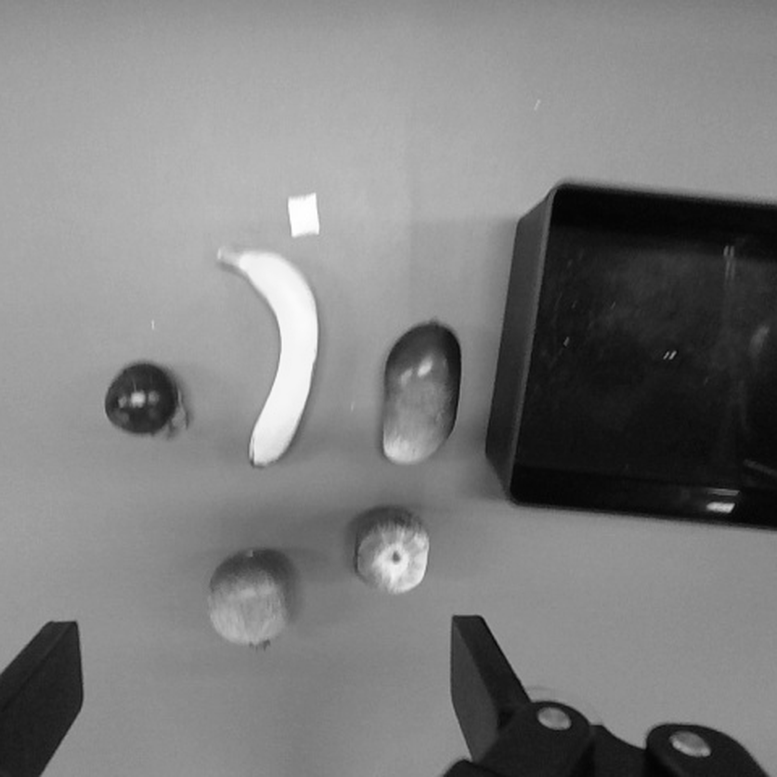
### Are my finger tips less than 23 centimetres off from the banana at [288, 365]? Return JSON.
{"answer": false}

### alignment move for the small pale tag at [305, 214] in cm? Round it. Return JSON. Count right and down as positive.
{"right_cm": 1, "down_cm": -18}

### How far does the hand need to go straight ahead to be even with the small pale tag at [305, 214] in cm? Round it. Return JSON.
{"answer_cm": 39}

